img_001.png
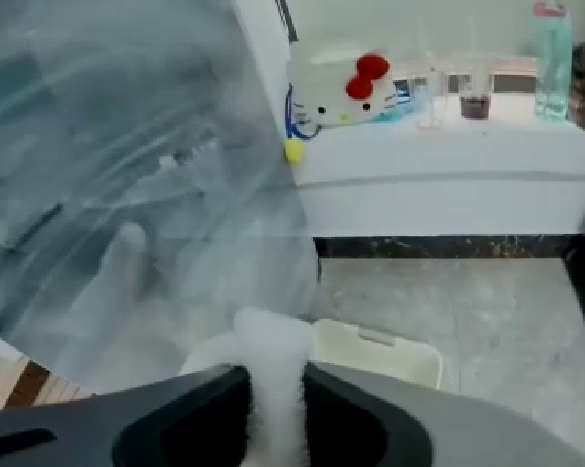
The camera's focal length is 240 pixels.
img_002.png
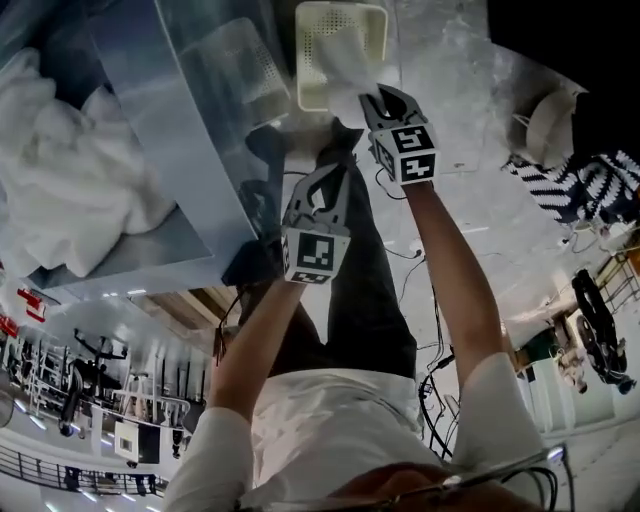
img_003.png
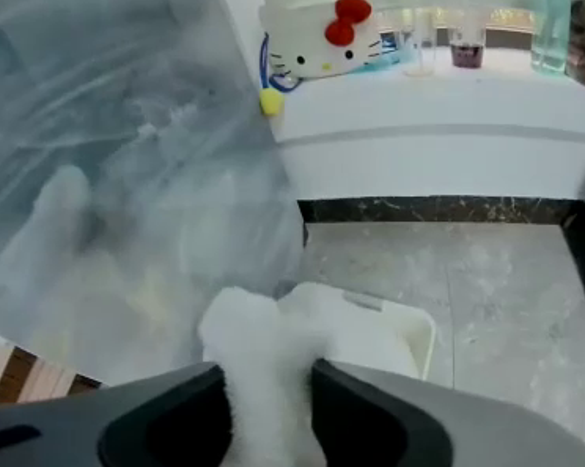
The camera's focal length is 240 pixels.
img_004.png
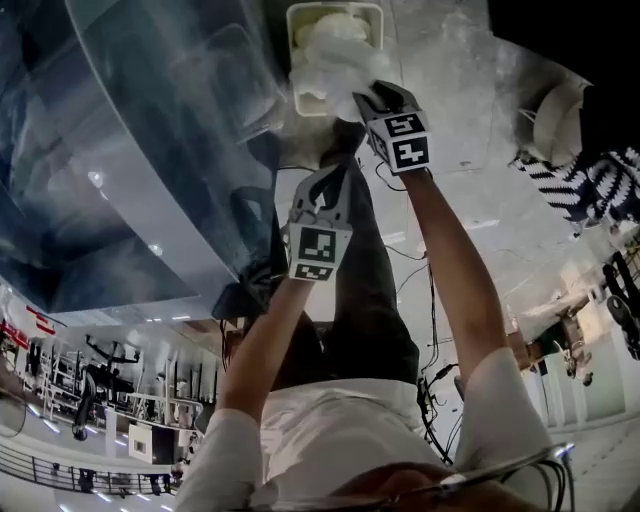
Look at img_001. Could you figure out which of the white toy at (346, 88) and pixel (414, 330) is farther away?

Pixel (414, 330)

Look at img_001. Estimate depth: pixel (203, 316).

27.9 centimeters

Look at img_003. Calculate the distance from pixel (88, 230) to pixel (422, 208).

71.4 centimeters

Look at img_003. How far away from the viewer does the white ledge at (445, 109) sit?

41.8 centimeters

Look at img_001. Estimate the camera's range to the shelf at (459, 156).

46.1 centimeters

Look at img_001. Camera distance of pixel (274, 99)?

47.6 centimeters

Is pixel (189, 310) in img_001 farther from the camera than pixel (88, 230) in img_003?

Yes

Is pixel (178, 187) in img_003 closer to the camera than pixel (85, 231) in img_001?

No

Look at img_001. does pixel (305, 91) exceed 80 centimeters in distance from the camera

No

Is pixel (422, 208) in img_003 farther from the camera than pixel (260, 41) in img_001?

Yes

